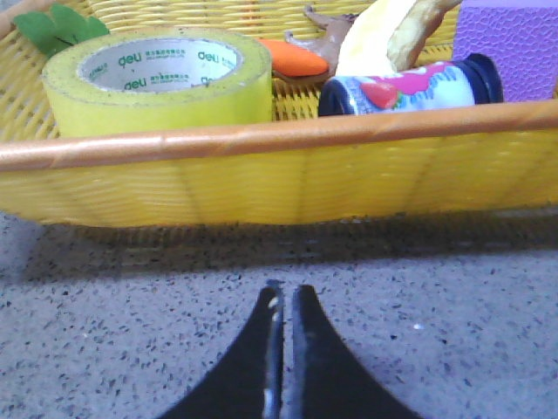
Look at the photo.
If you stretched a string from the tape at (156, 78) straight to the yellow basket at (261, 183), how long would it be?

14.5 cm

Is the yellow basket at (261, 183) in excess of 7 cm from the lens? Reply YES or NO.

YES

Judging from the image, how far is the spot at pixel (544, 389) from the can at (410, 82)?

13.4 cm

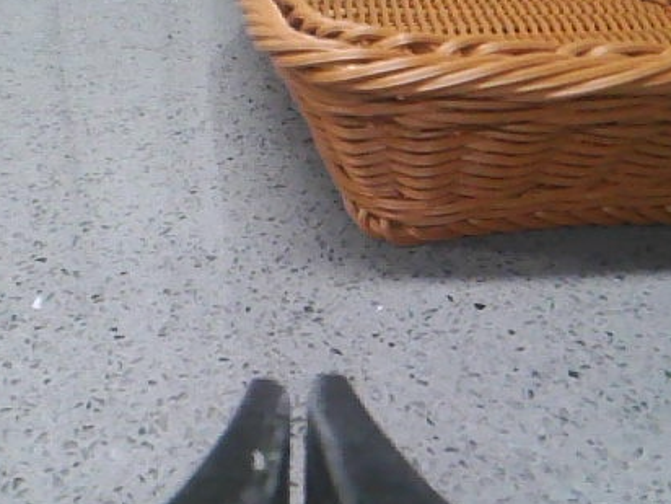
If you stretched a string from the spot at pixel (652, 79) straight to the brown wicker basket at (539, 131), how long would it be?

2.6 cm

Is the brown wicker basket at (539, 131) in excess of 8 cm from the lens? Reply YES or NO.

YES

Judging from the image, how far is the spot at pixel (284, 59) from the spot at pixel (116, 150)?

11.0 cm

